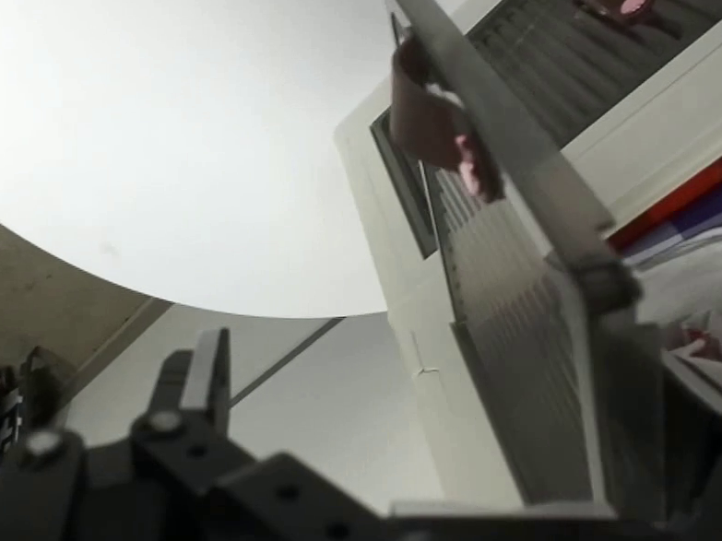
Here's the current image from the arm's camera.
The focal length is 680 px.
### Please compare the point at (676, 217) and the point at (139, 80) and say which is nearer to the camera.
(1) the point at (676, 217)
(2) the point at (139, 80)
(1) the point at (676, 217)

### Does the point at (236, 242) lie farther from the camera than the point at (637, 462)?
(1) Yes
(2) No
(1) Yes

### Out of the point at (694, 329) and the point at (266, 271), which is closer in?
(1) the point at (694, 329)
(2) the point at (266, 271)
(1) the point at (694, 329)

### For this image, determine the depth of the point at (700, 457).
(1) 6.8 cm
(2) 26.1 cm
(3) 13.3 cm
(3) 13.3 cm

